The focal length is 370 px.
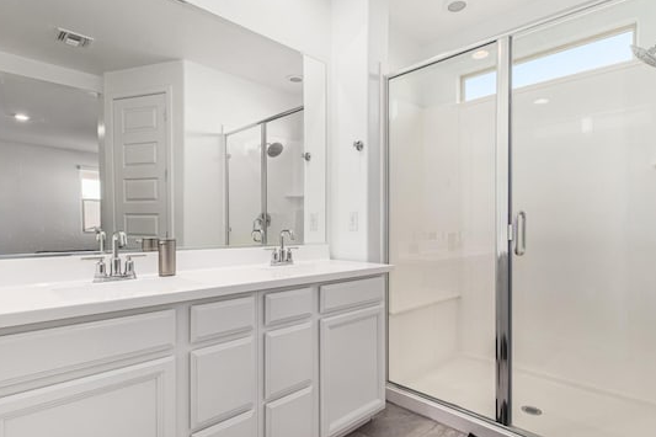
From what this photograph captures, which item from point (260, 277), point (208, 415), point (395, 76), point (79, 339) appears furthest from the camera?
point (395, 76)

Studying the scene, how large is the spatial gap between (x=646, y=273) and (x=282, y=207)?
1.98m

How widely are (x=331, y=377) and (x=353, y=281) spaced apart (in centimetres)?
45

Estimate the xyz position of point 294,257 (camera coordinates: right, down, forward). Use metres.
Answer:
(-0.20, 0.24, 2.25)

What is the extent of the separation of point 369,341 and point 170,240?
3.51ft

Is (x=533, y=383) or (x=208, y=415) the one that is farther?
(x=533, y=383)

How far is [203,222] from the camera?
186cm

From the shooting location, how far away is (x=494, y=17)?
110 inches

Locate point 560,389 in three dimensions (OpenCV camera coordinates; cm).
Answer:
(133, 97, 207)

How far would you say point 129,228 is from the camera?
5.34 ft

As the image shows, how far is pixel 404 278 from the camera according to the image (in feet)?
8.09

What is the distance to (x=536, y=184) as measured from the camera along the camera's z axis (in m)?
2.20

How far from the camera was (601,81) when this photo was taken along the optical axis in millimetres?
1983

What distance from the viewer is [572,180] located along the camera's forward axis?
2.20 m

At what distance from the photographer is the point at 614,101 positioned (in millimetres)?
1921

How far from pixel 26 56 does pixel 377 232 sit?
1.83 m

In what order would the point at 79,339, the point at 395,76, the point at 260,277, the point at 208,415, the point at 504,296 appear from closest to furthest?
the point at 79,339
the point at 208,415
the point at 260,277
the point at 504,296
the point at 395,76

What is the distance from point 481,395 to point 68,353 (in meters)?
1.95

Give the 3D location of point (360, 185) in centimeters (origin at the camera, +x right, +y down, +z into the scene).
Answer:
(20, -21, 231)

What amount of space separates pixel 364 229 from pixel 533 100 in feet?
4.08

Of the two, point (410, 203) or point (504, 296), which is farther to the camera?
point (410, 203)

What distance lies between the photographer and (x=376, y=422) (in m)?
2.04

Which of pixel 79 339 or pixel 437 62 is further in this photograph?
pixel 437 62
